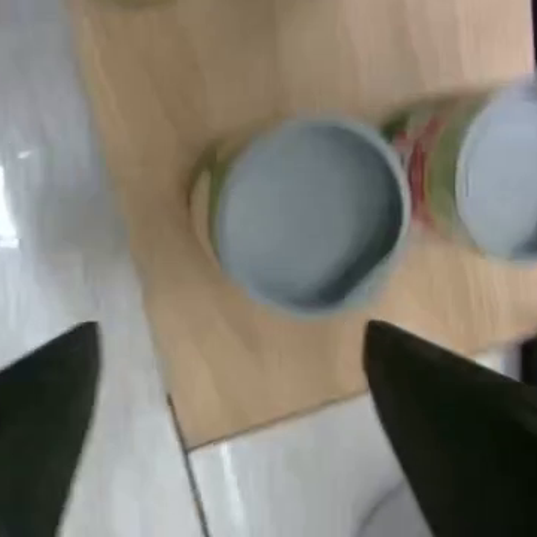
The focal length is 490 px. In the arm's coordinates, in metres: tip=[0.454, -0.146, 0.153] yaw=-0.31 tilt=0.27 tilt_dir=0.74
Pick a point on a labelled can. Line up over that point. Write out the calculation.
Labelled can: pixel (507, 149)
Spot straight below the gripper: (193, 284)
Offset right in the image ≈ 0.099 m
Offset up in the image ≈ 0.052 m
Image right, in the arm's axes = (cos(yaw), sin(yaw)) = (cos(-0.31), sin(-0.31)) = (0.952, -0.305)
Image up, in the arm's axes = (-sin(yaw), cos(yaw)) = (0.305, 0.952)
Move = offset right × image right + offset up × image up = 0.099 × (0.952, -0.305) + 0.052 × (0.305, 0.952) = (0.110, 0.019) m
New position = tip + move = (0.454, -0.146) + (0.110, 0.019) = (0.564, -0.127) m
Length of the move = √(0.110² + 0.019²) = 0.112 m
Lined up before moving (within 0.02 m)? 0.112 ≥ 0.02, so no
